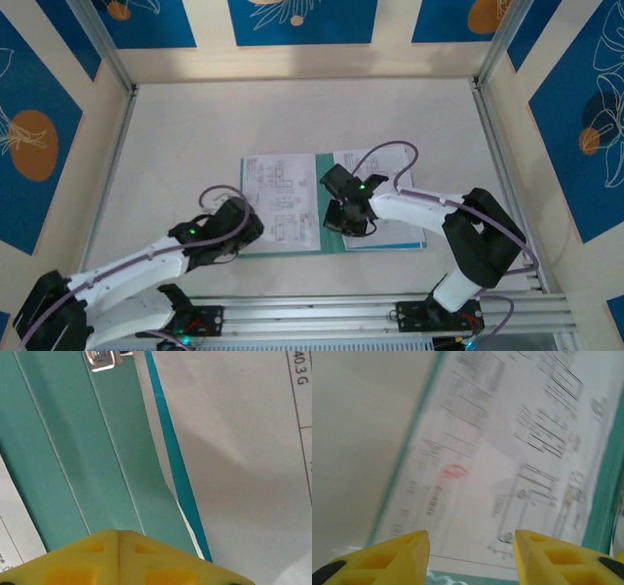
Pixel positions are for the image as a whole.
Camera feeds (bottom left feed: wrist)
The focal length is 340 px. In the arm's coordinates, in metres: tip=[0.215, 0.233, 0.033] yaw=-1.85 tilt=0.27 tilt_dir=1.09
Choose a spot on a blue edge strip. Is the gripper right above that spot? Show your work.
Blue edge strip: pixel (173, 453)
Spot straight below the gripper: (135, 507)
Error right in the image ~ 0.011 m
Error up in the image ~ 0.022 m
Image right, in the arm's axes = (cos(yaw), sin(yaw)) = (cos(-1.85), sin(-1.85)) = (-0.276, -0.961)
Image up, in the arm's axes = (-sin(yaw), cos(yaw)) = (0.961, -0.276)
Move = error right * image right + error up * image up = 0.011 * (-0.276, -0.961) + 0.022 * (0.961, -0.276) = (0.018, -0.017) m
New position = tip + move = (0.215, 0.233) + (0.018, -0.017) = (0.233, 0.216) m
Distance to move = sqrt(0.018**2 + (-0.017)**2) = 0.025 m
Lined up (within 0.02 m)? 0.025 >= 0.02, so no
